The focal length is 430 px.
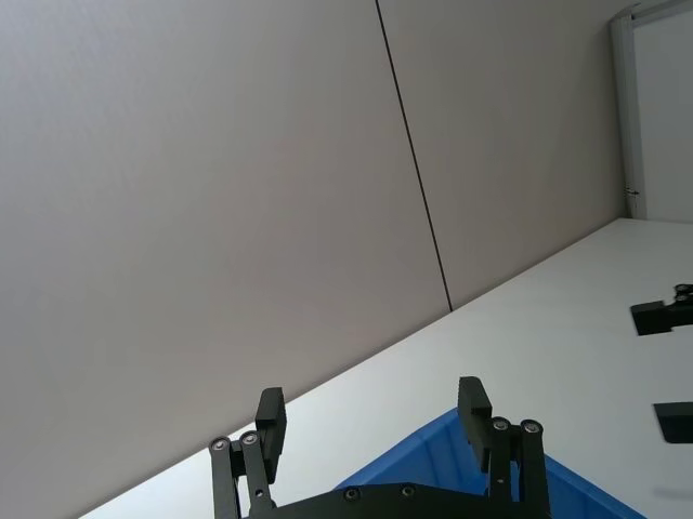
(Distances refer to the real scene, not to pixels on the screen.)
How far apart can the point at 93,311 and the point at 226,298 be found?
14.0 centimetres

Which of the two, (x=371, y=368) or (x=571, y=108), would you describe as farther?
(x=571, y=108)

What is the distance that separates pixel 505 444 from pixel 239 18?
0.497 metres

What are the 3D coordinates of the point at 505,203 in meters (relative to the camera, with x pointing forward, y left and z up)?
(0.699, -0.257, 0.081)

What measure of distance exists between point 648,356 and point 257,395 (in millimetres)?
457

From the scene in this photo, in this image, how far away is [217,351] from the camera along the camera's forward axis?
1.695 ft

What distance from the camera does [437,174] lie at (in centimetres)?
63.0

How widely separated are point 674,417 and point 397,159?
1.509 ft

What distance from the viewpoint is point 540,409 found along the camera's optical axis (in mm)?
432

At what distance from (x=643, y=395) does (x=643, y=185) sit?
514 millimetres

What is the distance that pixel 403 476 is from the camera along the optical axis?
0.337m

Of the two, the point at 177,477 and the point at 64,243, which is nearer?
the point at 64,243

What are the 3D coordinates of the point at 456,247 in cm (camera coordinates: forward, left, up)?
(66.7, -16.9, 0.9)

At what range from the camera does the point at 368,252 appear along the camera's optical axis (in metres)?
0.596

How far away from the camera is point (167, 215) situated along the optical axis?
1.544 feet

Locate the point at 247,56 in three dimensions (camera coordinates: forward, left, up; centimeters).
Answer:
(48.5, 11.5, 22.5)

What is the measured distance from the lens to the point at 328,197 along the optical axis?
556 millimetres

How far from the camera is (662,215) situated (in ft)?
2.505

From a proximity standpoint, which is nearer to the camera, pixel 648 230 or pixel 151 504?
pixel 151 504

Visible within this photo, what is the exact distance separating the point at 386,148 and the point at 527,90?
0.930 feet

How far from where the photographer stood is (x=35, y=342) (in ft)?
1.406

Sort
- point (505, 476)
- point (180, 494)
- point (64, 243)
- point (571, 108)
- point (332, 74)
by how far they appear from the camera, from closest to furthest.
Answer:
point (505, 476) < point (64, 243) < point (180, 494) < point (332, 74) < point (571, 108)

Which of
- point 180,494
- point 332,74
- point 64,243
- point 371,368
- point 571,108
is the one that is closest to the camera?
point 64,243
